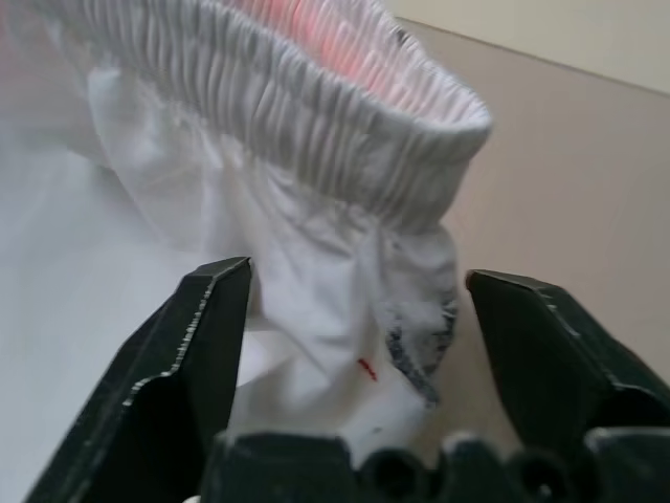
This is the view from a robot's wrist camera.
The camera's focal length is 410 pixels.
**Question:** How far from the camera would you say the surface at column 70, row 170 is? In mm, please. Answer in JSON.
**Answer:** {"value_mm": 192}

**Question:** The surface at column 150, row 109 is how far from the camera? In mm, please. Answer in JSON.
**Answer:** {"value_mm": 112}

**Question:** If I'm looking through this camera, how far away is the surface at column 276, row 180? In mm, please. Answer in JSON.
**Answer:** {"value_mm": 95}

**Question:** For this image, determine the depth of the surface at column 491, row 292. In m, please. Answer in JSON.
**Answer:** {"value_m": 0.084}

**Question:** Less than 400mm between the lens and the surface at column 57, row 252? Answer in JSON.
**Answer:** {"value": true}

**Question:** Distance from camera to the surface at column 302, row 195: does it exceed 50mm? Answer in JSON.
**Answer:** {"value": true}

